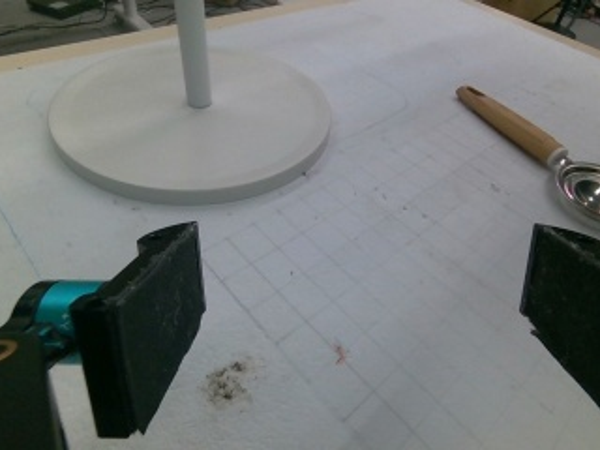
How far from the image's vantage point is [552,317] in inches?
3.43

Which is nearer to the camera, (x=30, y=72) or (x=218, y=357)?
(x=218, y=357)

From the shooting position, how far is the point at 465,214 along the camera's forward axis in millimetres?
278

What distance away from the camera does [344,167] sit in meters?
0.301

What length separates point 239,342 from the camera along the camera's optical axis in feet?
0.657

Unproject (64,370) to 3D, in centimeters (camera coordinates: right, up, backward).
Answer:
(-10.4, -6.5, -18.6)

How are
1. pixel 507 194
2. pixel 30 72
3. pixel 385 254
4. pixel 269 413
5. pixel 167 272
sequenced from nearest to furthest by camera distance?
1. pixel 167 272
2. pixel 269 413
3. pixel 385 254
4. pixel 507 194
5. pixel 30 72

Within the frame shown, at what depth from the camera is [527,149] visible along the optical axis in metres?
0.331

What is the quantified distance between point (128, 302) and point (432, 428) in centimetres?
16.2

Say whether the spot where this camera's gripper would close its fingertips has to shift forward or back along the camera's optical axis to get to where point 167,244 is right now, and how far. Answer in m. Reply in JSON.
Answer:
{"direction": "back", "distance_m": 0.025}

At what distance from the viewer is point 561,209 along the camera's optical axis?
0.961ft

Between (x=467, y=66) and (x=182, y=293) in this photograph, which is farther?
(x=467, y=66)

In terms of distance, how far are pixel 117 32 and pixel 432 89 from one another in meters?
1.801

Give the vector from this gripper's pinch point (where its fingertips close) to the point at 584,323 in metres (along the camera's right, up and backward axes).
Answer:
(0.040, -0.012, 0.036)

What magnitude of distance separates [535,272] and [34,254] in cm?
23.9

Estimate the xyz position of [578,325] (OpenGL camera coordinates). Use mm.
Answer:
(56, -20, -79)

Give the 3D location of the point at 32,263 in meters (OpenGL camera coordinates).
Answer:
(-0.141, -0.020, -0.222)

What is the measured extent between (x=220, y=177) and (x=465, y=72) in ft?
1.061

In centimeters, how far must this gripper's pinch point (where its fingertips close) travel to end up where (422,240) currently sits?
15.7

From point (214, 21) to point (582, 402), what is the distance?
0.482 m

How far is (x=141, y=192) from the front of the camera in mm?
256

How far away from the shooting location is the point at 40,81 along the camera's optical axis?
1.132ft

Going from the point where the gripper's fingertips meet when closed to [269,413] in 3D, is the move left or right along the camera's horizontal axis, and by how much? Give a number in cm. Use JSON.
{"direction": "left", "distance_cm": 2.9}

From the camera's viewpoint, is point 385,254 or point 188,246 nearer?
point 188,246

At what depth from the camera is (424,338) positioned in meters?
0.209

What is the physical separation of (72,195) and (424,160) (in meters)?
0.249

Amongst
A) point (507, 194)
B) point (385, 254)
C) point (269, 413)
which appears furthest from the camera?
point (507, 194)
